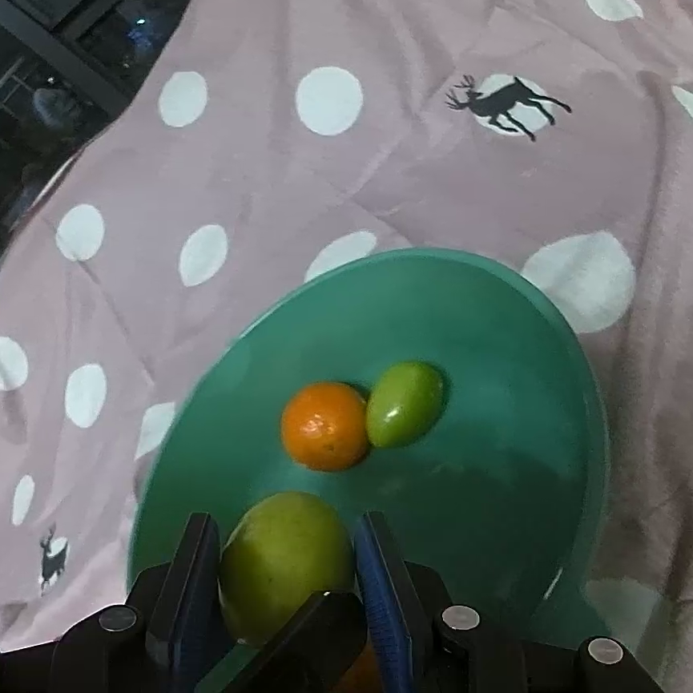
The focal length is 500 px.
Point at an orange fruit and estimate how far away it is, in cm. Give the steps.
Location: (322, 422)
Opposite edges: (319, 382), (327, 471)
Span in the image = √((327 − 319)² + (471 − 382)²) = 89 px
Real span ≈ 4.4 cm
Distance from the camera = focal length × real span / span in the image = 500 × 4.4 / 89 = 24.7 cm
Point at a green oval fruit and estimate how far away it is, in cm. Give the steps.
Location: (407, 400)
Opposite edges: (405, 362), (405, 445)
Span in the image = 445 − 362 = 83 px
Real span ≈ 3.9 cm
Distance from the camera = focal length × real span / span in the image = 500 × 3.9 / 83 = 23.5 cm
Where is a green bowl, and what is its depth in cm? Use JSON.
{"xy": [496, 498], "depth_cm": 19.3}
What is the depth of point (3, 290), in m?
0.55
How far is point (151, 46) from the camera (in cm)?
98.9
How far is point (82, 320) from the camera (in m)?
0.53
